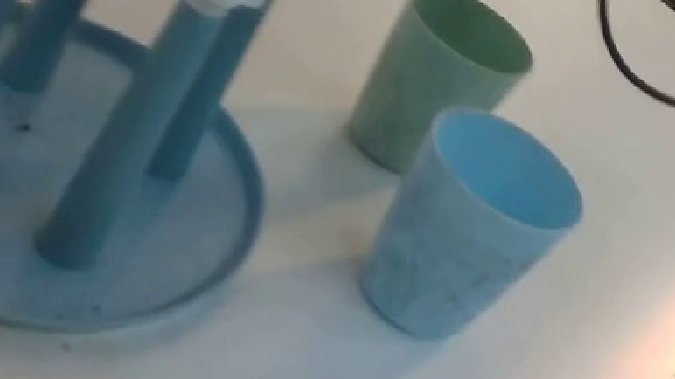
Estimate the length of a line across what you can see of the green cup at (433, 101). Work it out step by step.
Real size ≈ 10.6 cm
Edges: (396, 172), (484, 5)
Size in the image = sqrt((484 - 396)^2 + (172 - 5)^2) = 189 px
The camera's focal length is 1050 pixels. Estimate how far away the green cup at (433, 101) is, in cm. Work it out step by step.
Depth = focal length * real size / size in the image = 1050 * 10.6 / 189 = 58.9 cm
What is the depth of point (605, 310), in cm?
60.0
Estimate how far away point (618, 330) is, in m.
0.59
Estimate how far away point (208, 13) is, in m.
0.37
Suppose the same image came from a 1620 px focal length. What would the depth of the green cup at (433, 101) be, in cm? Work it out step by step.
Depth = focal length * real size / size in the image = 1620 * 10.6 / 189 = 90.9 cm
